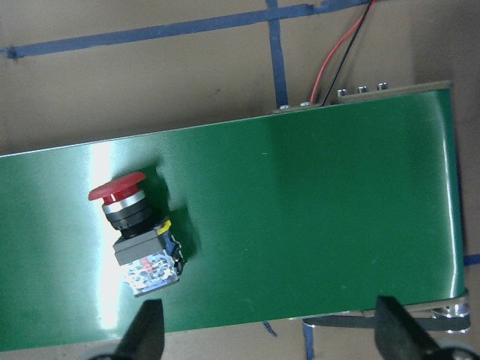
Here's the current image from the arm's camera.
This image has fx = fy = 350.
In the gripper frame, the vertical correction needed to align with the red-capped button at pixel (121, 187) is 46 mm up.
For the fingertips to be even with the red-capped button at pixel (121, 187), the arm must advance 66 mm.
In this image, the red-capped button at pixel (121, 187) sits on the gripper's left.
